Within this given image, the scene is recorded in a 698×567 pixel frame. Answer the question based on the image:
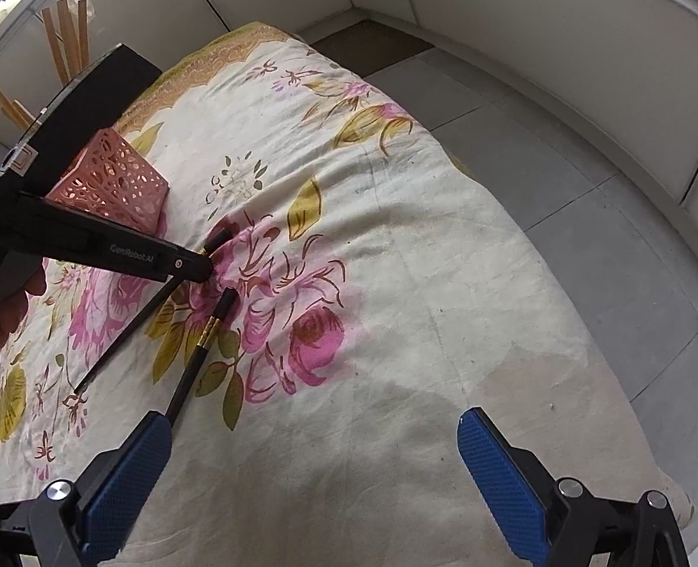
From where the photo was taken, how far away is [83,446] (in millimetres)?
204

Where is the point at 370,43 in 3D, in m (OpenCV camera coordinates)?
(0.085, -0.750, 0.932)

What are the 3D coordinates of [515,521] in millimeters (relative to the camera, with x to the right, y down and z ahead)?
(44, 58, 68)

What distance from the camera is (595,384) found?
12.3 cm

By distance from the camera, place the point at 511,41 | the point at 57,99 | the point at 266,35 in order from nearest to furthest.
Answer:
the point at 57,99 < the point at 266,35 < the point at 511,41

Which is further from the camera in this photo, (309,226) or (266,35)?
(266,35)

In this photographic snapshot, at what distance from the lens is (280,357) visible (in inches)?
7.25

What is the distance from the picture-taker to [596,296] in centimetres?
43.0

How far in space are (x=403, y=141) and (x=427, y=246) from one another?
0.087 m

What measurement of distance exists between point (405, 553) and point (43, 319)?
0.443m

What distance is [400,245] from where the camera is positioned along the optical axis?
19.0cm

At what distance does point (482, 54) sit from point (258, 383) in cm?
81.1

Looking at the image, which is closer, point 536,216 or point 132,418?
point 132,418

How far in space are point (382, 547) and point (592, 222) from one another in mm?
566

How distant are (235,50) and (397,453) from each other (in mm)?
550

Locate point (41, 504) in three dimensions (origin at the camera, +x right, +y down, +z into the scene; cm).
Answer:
(-6.7, 4.8, 4.5)

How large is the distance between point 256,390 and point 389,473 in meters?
0.084

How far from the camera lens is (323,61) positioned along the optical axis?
34.8 centimetres

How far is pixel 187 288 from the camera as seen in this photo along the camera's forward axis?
23.4cm

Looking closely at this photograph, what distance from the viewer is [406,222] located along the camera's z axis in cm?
19.5

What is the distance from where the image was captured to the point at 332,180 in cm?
23.0

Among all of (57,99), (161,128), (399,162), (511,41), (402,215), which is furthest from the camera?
(511,41)

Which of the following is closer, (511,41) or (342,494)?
(342,494)
